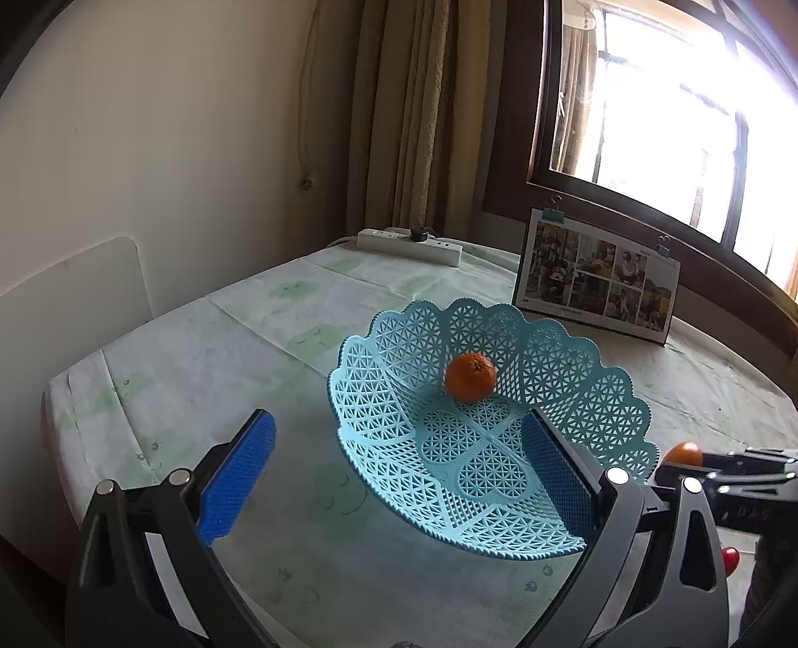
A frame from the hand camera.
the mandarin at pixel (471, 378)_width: 4.0 cm
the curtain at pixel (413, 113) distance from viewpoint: 65.1 cm
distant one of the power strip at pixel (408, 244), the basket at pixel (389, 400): the power strip
